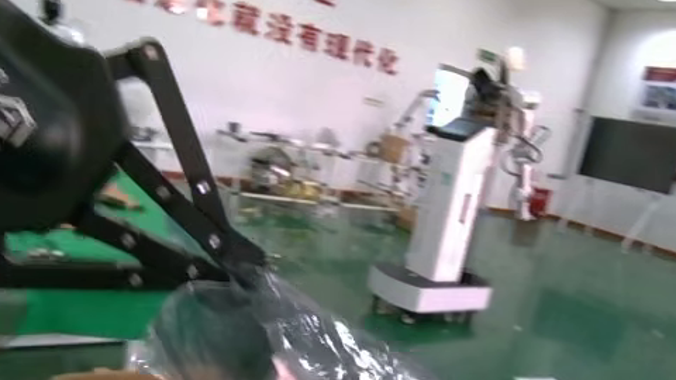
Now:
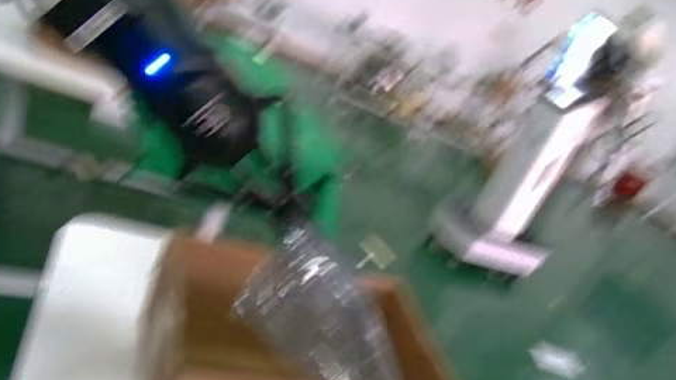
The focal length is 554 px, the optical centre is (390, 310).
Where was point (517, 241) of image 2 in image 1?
[461, 277]
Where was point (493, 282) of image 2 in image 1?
[453, 324]
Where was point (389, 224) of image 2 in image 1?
[327, 302]
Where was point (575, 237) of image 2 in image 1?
[507, 259]
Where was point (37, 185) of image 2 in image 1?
out of view
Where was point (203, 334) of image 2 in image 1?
out of view
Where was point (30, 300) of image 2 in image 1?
out of view
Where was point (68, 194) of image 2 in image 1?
out of view
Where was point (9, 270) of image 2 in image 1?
out of view
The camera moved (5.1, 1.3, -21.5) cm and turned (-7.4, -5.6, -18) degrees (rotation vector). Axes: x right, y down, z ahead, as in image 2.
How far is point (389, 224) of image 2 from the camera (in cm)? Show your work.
Match in image 1: (327, 302)
Lens distortion: small
Without the rotation = (327, 302) rotated by (7.4, 5.6, 18) degrees = (397, 220)
Parallax in x = 397 - 389 = 8 px, too small to triangulate
Depth by eye: about 357.0 cm
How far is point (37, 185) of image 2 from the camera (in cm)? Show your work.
Match in image 1: out of view, so can't triangulate
Depth by eye: about 221.2 cm
